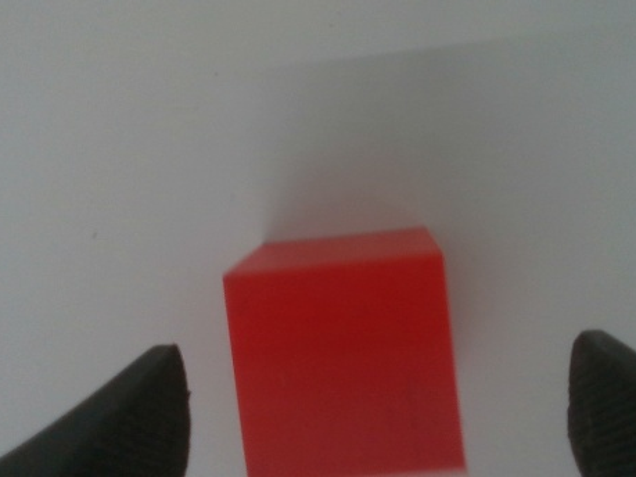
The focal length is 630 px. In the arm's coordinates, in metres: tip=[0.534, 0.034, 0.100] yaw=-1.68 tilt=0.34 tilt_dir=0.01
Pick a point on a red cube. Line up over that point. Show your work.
Red cube: at (337, 298)
Spot straight below the gripper: (390, 349)
Error right in the image ≈ -0.012 m
Error up in the image ≈ 0.012 m
Image right, in the arm's axes = (cos(yaw), sin(yaw)) = (cos(-1.68), sin(-1.68)) = (-0.109, -0.994)
Image up, in the arm's axes = (-sin(yaw), cos(yaw)) = (0.994, -0.109)
Move = error right · image right + error up · image up = -0.012 · (-0.109, -0.994) + 0.012 · (0.994, -0.109) = (0.013, 0.011) m
Goal = tip + move = (0.534, 0.034) + (0.013, 0.011) = (0.547, 0.045) m
Length of the move = √(0.013² + 0.011²) = 0.017 m
Lined up before moving (within 0.02 m)? 0.017 < 0.02, so yes
